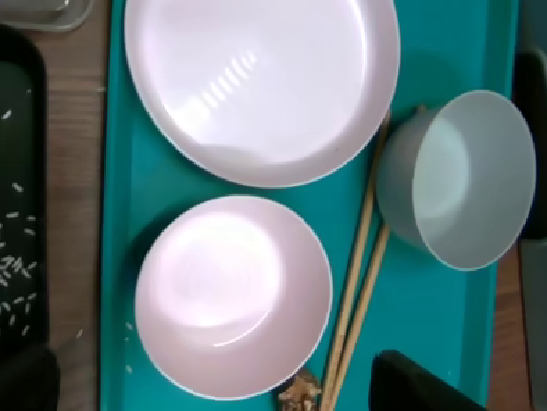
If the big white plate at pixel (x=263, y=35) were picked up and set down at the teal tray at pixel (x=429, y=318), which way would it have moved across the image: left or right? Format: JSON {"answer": "right"}
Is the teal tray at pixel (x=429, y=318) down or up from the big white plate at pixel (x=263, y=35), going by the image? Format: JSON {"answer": "down"}
